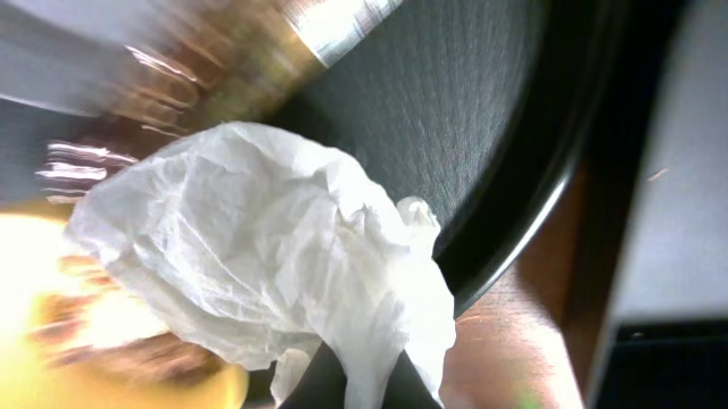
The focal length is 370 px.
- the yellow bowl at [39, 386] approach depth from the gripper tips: 3.9 centimetres
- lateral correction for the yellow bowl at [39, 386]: left
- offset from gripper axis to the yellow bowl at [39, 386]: 13.9 centimetres left; 6.7 centimetres down
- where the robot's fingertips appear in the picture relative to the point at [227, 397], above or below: above
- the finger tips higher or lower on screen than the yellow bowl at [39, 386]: higher
